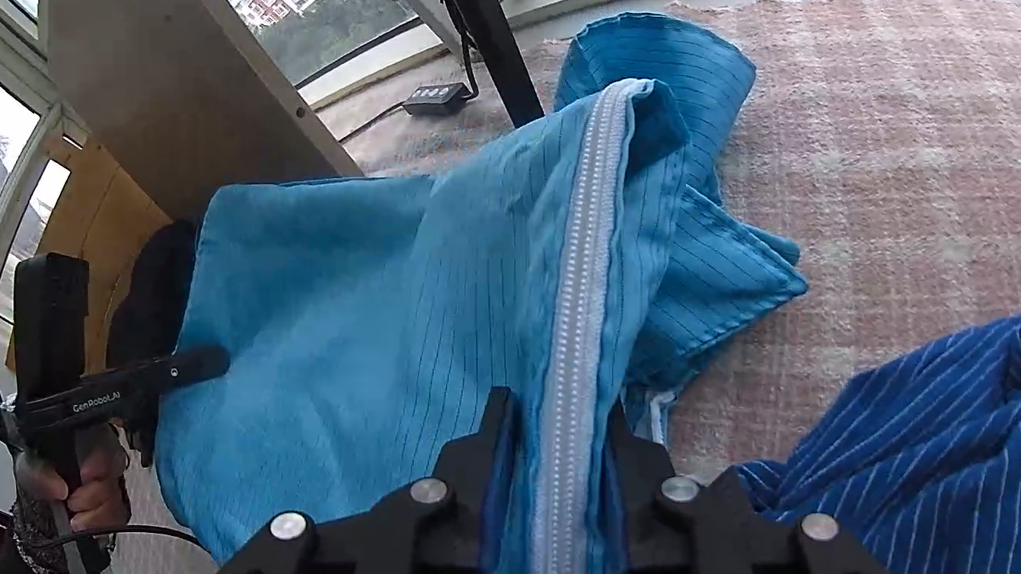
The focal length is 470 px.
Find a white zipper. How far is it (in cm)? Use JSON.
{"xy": [571, 384], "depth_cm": 9.6}
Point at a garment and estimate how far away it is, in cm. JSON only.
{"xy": [355, 278], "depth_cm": 20.0}
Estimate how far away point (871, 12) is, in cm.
17.1
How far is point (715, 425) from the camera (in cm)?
14.2
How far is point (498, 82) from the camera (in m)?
0.201
